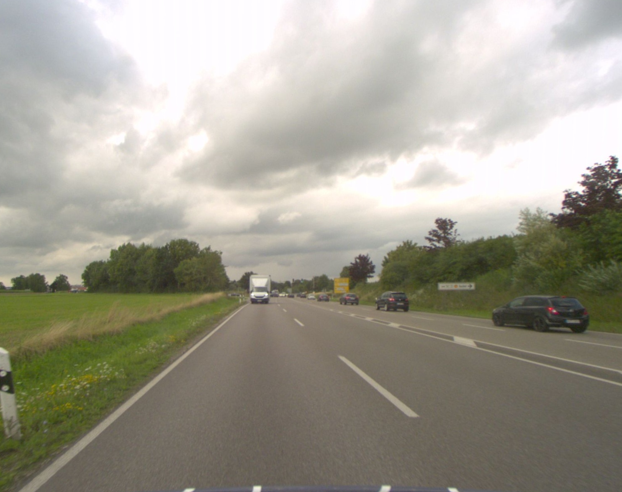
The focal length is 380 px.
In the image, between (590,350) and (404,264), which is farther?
(404,264)

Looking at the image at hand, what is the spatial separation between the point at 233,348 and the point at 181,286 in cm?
6494

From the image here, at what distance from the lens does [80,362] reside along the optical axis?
335 inches

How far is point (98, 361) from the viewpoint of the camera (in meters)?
9.10

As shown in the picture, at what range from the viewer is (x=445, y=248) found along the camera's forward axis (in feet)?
146

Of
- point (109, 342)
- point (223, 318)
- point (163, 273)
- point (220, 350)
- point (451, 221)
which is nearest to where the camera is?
point (220, 350)

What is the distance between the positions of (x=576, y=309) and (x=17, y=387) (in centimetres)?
1742

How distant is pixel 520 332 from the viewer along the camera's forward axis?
16.3m

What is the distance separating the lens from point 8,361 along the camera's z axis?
683cm

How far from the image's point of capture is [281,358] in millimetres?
8908

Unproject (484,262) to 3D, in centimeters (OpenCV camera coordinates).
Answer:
(1571, 187, 3838)

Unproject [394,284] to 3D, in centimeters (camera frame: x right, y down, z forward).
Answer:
(1154, 582, 5744)

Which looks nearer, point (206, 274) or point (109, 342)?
point (109, 342)

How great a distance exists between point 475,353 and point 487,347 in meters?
1.55

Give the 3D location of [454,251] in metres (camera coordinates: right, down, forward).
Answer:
(14.54, 0.88, 42.90)

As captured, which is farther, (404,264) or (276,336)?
(404,264)

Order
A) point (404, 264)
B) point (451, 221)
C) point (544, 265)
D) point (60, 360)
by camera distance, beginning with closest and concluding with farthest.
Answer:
point (60, 360) → point (544, 265) → point (451, 221) → point (404, 264)

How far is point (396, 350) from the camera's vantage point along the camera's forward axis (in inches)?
414

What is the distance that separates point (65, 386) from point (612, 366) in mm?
11412

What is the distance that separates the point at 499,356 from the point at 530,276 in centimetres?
2124

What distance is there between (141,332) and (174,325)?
14.9 ft

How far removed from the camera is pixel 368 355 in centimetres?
944

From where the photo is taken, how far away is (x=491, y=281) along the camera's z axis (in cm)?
3446
